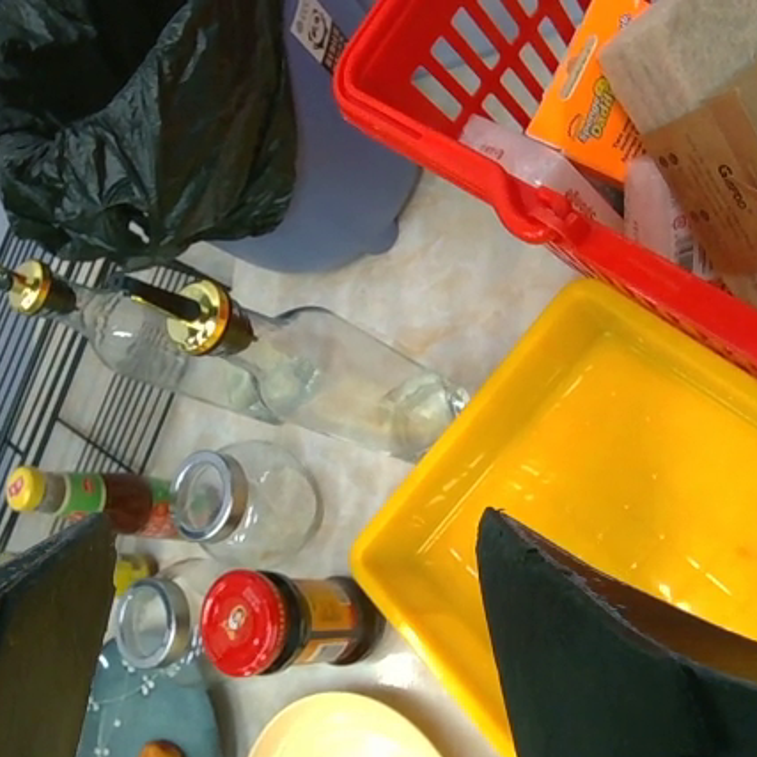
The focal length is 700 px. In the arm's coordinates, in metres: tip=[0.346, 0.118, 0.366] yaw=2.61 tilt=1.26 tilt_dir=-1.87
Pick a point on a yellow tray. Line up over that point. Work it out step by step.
Yellow tray: at (671, 481)
Spot straight below the gripper: (640, 608)
Error right in the image ~ 0.028 m
Error up in the image ~ 0.075 m
Image right, in the arm's axes = (cos(yaw), sin(yaw)) = (cos(2.61), sin(2.61)) = (-0.862, 0.507)
Image up, in the arm's axes = (-sin(yaw), cos(yaw)) = (-0.507, -0.862)
Move = error right * image right + error up * image up = 0.028 * (-0.862, 0.507) + 0.075 * (-0.507, -0.862) = (-0.062, -0.050) m
Goal = tip + move = (0.346, 0.118) + (-0.062, -0.050) = (0.284, 0.068) m
Distance to move = sqrt((-0.062)**2 + (-0.050)**2) = 0.080 m
Lined up to begin with (within 0.02 m)? 0.080 >= 0.02, so no
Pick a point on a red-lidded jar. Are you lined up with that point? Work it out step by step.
Red-lidded jar: at (282, 621)
Spot straight below the gripper: (640, 608)
Error right in the image ~ -0.180 m
Error up in the image ~ -0.007 m
Image right, in the arm's axes = (cos(yaw), sin(yaw)) = (cos(2.61), sin(2.61)) = (-0.862, 0.507)
Image up, in the arm's axes = (-sin(yaw), cos(yaw)) = (-0.507, -0.862)
Move = error right * image right + error up * image up = -0.180 * (-0.862, 0.507) + (-0.007) * (-0.507, -0.862) = (0.159, -0.085) m
Goal = tip + move = (0.346, 0.118) + (0.159, -0.085) = (0.505, 0.033) m
Distance to move = sqrt(0.159**2 + (-0.085)**2) = 0.180 m
Lined up (within 0.02 m)? 0.180 >= 0.02, so no
